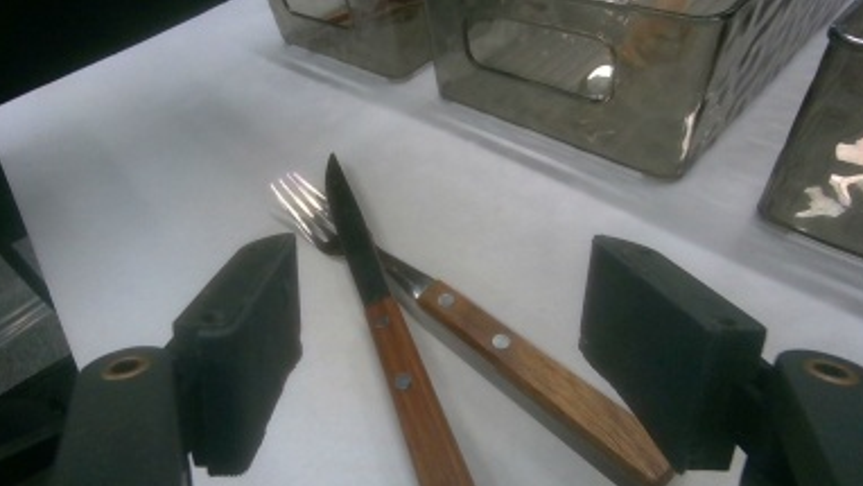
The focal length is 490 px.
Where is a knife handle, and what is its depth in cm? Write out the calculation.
Position in the image: (446, 482)
Edge pixels: (398, 414), (436, 398)
Apparent size = √((436 - 398)² + (414 - 398)²) = 41 px
True size ≈ 1.3 cm
Distance = focal length · true size / apparent size = 490 · 1.3 / 41 = 15.5 cm
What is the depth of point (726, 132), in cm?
23.5
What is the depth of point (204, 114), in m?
0.35
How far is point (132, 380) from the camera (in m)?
0.06
